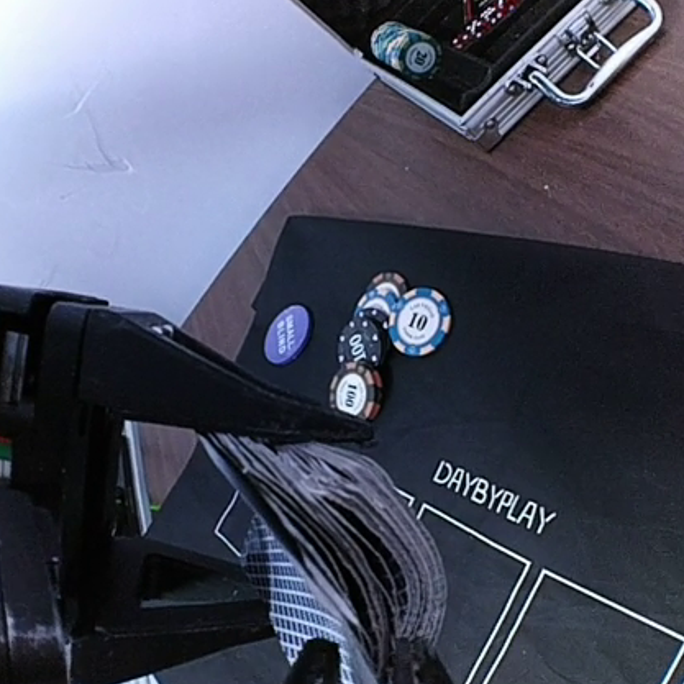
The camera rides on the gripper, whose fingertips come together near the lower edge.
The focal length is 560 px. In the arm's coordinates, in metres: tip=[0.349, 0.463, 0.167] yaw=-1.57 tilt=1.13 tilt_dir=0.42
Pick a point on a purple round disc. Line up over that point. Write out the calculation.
Purple round disc: pixel (289, 330)
Where the gripper would land: (365, 661)
Offset right in the image ~ -0.186 m
Offset up in the image ~ 0.235 m
Image right, in the arm's axes = (cos(yaw), sin(yaw)) = (cos(-1.57), sin(-1.57)) = (0.001, -1.000)
Image up, in the arm's axes = (-sin(yaw), cos(yaw)) = (1.000, 0.001)
Move = offset right * image right + offset up * image up = -0.186 * (0.001, -1.000) + 0.235 * (1.000, 0.001) = (0.235, 0.186) m
Target = tip + move = (0.349, 0.463) + (0.235, 0.186) = (0.584, 0.649) m
Length of the move = sqrt(0.235**2 + 0.186**2) = 0.300 m
Lined up already (within 0.02 m)? 0.300 >= 0.02, so no
